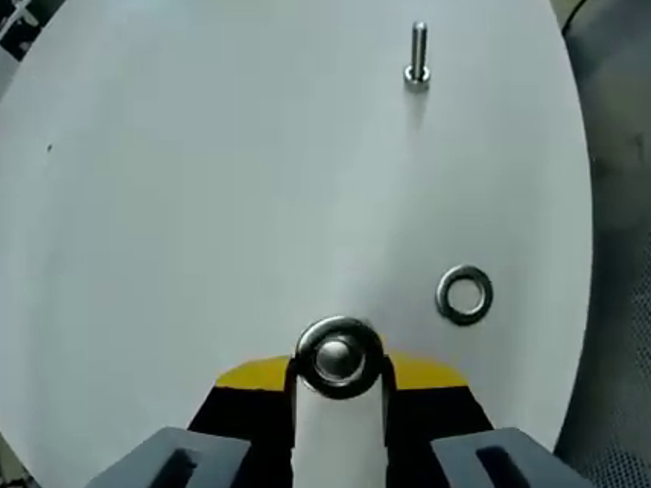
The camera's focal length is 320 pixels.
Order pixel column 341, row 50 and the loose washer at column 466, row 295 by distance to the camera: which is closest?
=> The loose washer at column 466, row 295.
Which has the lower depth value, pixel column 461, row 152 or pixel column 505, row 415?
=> Pixel column 505, row 415.
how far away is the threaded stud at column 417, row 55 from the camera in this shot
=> 18cm.
